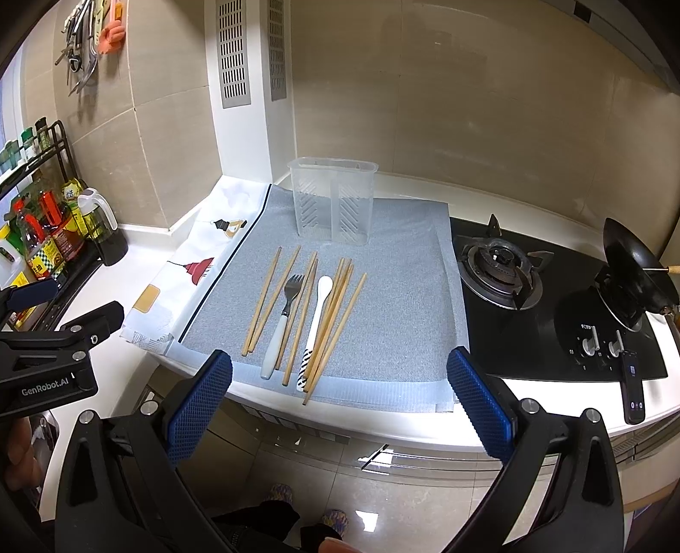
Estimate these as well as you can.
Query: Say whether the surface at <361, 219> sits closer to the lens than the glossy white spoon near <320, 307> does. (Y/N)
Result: N
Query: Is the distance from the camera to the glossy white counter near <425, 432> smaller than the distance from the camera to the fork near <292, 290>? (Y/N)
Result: Y
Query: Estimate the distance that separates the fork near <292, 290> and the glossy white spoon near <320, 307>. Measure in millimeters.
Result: 59 mm
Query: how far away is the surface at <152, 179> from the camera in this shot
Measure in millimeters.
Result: 388 mm
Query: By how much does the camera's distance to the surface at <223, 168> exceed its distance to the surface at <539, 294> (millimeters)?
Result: 196 mm
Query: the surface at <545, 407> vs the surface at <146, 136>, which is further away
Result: the surface at <146, 136>
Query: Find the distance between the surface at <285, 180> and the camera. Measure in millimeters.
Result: 645 mm
